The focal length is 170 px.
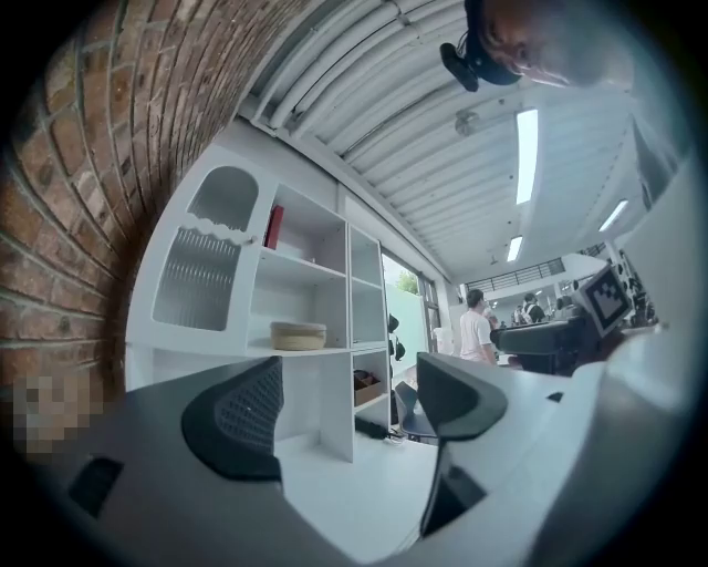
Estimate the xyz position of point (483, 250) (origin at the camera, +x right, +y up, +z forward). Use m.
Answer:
(2.987, 0.671, 3.197)

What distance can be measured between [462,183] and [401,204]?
0.822 metres

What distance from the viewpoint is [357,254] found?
3.753 ft

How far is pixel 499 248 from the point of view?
3.066 m

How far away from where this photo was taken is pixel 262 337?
2.084 feet

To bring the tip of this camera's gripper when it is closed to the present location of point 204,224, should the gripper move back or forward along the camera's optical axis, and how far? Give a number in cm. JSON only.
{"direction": "forward", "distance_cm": 23.8}

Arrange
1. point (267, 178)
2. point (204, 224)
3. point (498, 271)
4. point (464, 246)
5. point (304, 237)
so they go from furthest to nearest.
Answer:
point (498, 271), point (464, 246), point (304, 237), point (267, 178), point (204, 224)

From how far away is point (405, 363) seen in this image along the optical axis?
7.575 feet

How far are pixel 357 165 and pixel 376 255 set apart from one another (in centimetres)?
112.4

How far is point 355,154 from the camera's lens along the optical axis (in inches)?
53.75

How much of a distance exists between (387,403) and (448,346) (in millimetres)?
2209

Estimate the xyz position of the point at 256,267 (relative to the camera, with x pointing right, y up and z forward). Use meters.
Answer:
(-0.280, 0.037, 0.444)

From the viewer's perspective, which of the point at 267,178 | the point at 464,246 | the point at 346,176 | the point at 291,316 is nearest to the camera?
the point at 267,178

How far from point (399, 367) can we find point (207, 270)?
2.452m

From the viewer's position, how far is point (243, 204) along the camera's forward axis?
45.8 cm

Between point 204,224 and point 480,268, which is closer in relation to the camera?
point 204,224

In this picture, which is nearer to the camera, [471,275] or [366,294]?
[366,294]

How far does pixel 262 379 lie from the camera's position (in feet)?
0.206

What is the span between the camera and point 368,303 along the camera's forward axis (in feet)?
3.217

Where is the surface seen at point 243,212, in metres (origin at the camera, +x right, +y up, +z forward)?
(-0.344, 0.216, 0.453)

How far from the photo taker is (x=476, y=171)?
1.404 meters

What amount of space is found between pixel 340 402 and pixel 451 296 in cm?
455.7

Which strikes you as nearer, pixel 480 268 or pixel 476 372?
pixel 476 372

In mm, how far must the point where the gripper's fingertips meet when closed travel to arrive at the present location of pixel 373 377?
834

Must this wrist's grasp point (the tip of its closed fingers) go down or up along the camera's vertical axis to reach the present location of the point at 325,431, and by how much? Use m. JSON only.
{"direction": "down", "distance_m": 0.681}

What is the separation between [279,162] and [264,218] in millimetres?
856

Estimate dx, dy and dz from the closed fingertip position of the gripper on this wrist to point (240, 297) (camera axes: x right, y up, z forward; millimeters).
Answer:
(-305, 8, 283)
